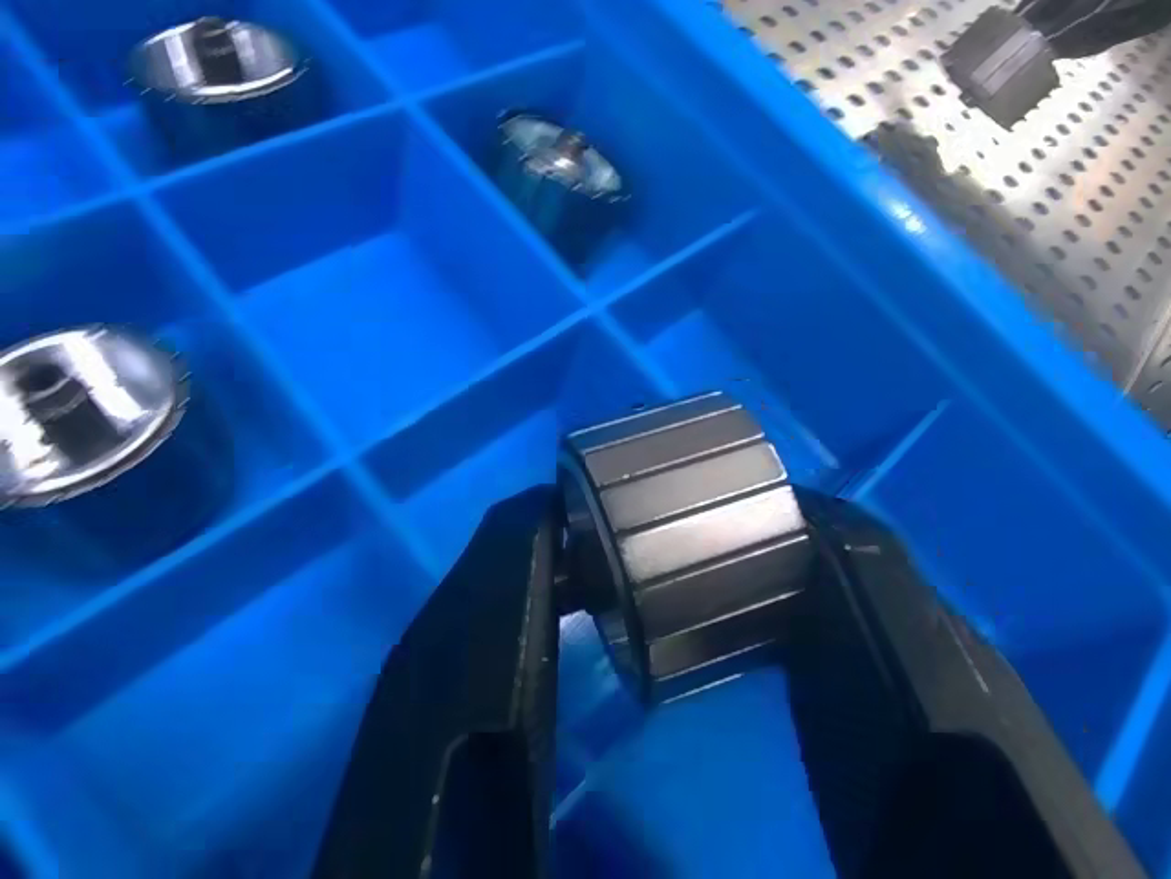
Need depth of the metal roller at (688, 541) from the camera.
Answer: 2.9in
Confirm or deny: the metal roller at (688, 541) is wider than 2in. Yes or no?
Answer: no
